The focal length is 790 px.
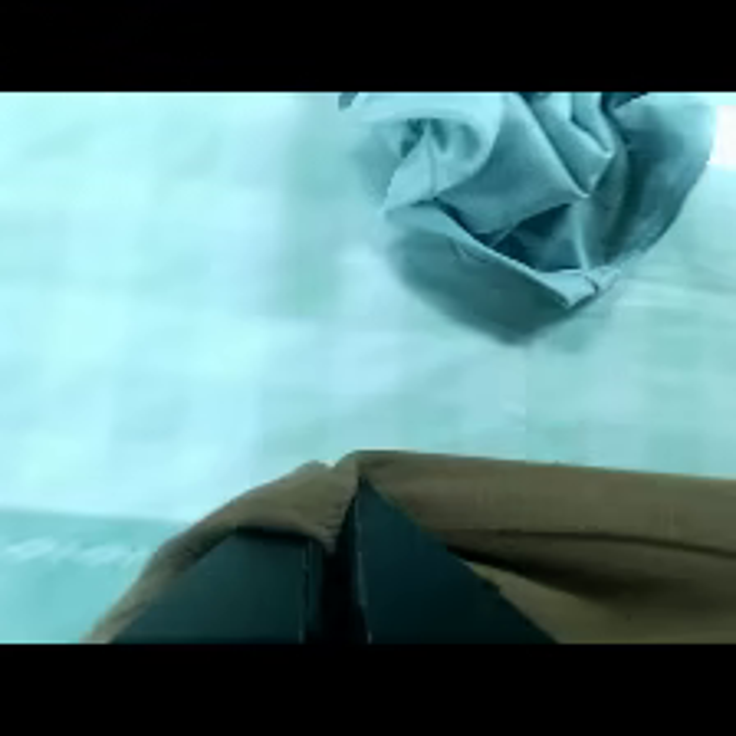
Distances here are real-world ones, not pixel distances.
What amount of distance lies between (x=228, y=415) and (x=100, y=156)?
172mm

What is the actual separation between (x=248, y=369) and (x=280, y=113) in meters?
0.165

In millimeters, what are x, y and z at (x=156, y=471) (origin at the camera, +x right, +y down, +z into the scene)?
(-100, 49, 423)

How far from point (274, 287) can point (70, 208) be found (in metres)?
0.124

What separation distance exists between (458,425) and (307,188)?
16.9 cm

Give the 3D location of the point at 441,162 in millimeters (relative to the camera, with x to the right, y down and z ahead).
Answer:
(55, -122, 439)

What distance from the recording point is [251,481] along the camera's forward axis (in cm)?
43.0

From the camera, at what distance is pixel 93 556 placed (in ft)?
1.334

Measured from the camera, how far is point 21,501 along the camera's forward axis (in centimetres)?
40.8

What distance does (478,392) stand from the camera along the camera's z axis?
466 mm

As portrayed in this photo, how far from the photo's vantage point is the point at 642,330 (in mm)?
495

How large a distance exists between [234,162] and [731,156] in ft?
1.093

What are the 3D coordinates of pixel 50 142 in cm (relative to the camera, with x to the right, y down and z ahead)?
(-17.0, -13.9, 45.9)

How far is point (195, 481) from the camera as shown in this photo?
0.424 meters

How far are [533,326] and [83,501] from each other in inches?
10.98

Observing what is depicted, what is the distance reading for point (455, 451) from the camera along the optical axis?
45.4cm

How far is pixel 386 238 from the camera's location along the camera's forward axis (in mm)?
481

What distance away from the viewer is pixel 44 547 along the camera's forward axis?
0.404m
